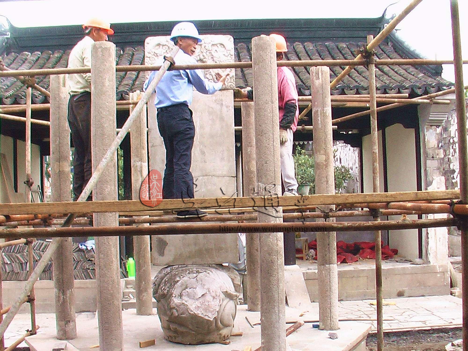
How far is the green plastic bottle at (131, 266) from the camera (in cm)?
910.2
